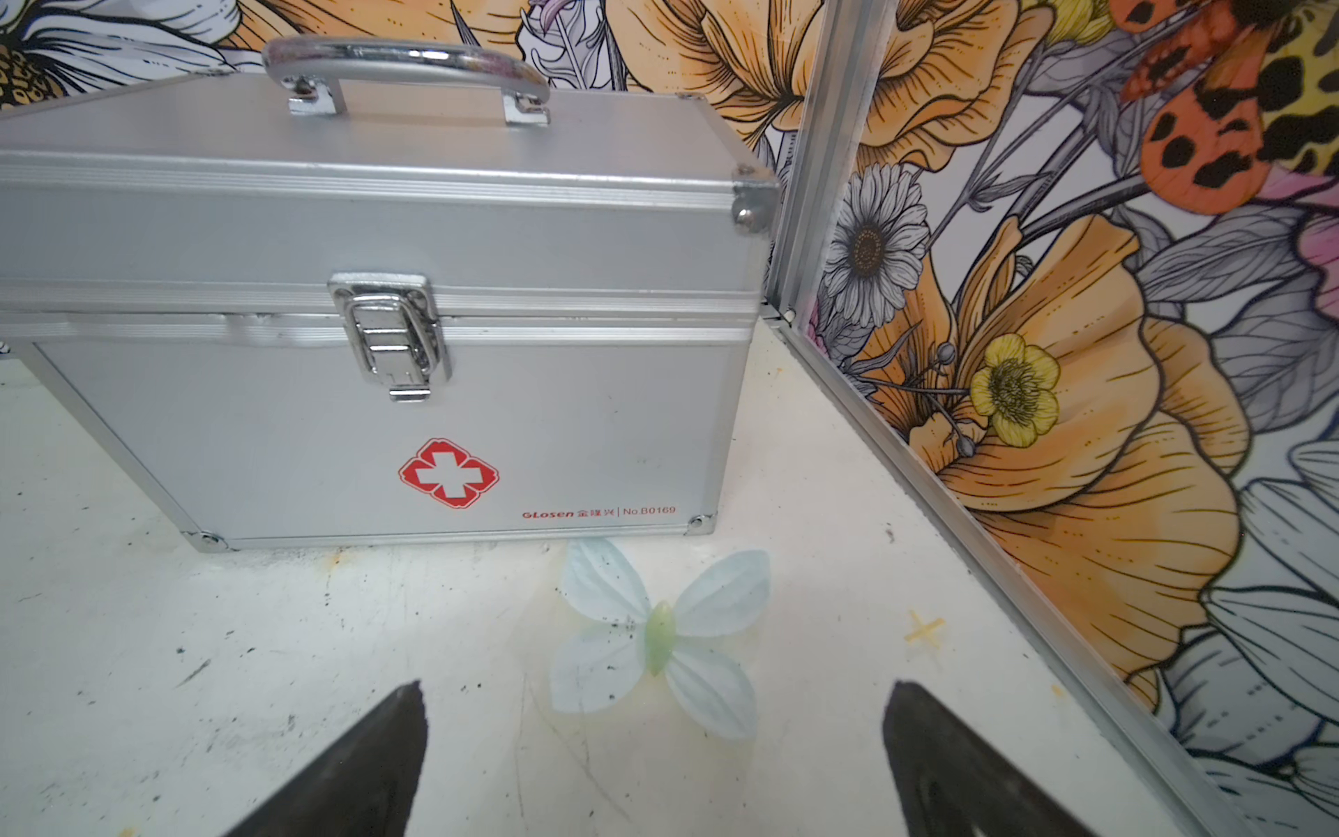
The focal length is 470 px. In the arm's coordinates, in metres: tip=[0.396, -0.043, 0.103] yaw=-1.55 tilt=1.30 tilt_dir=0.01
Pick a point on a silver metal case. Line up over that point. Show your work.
Silver metal case: pixel (392, 321)
Spot straight below the gripper: (640, 831)
Gap right in the image ≈ -0.085 m
Gap up in the image ≈ 0.103 m
Image right, in the arm's axes = (cos(yaw), sin(yaw)) = (cos(-1.55), sin(-1.55)) = (0.021, -1.000)
Image up, in the arm's axes = (-sin(yaw), cos(yaw)) = (1.000, 0.021)
Move = gap right * image right + gap up * image up = -0.085 * (0.021, -1.000) + 0.103 * (1.000, 0.021) = (0.101, 0.087) m
Goal = tip + move = (0.396, -0.043) + (0.101, 0.087) = (0.497, 0.044) m
Distance to move = sqrt(0.101^2 + 0.087^2) = 0.133 m
Lined up already (within 0.02 m)? 0.133 >= 0.02, so no
